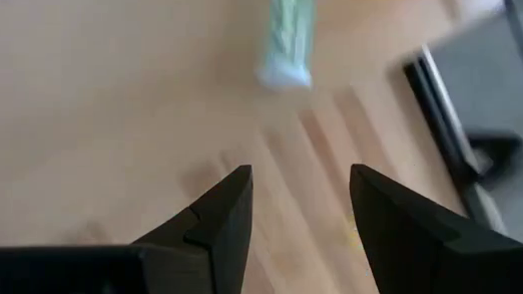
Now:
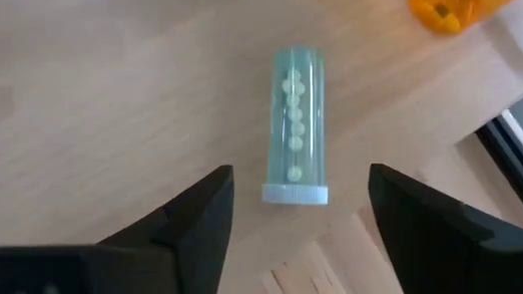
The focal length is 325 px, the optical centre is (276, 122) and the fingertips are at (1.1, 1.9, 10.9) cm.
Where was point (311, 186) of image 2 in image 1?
[298, 67]
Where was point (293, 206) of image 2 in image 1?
[277, 88]
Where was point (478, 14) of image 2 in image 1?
out of view
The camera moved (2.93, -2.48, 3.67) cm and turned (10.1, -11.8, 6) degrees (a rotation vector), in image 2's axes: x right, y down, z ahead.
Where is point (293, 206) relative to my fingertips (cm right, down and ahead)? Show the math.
In image 1: (277, 88)
Lens distortion: small
With the camera's turn undone = (277, 88) rotated by (-10.1, 11.8, -6) degrees = (344, 142)
Disparity in y = 142 - 206 = -64 px
Pixels from centre = 142 - 122 = 20 px
Depth = (focal length * move down - pixels from centre * move ahead) / disparity = (325 * (-2.48) - 20 * 3.67) / (-64) = (-806 - 73.4) / (-64) = -879.4 / (-64) = 13.7 cm
Right of the camera = (x - centre x) * depth / focal length = (293 - 276) * 13.7 / 325 = 0.7 cm
Down from the camera = (y - centre y) * depth / focal length = (206 - 122) * 13.7 / 325 = 3.5 cm
Offset = (right, down, depth) - fingertips = (0.7, 3.5, 13.7) - (1.1, 1.9, 10.9) = (-0.4, 1.6, 2.8) cm
Between the fingers? no
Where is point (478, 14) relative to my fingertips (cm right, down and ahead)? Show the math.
In image 1: out of view, so can't triangulate
Depth ≈ 14.5 cm
Right of the camera = (x - centre x) * depth / focal length = (478 - 276) * 14.5 / 325 = 9.0 cm
Down from the camera = (y - centre y) * depth / focal length = (14 - 122) * 14.5 / 325 = -4.8 cm
Offset = (right, down, depth) - fingertips = (9.0, -4.8, 14.5) - (1.1, 1.9, 10.9) = (7.9, -6.7, 3.6) cm
Between the fingers? no
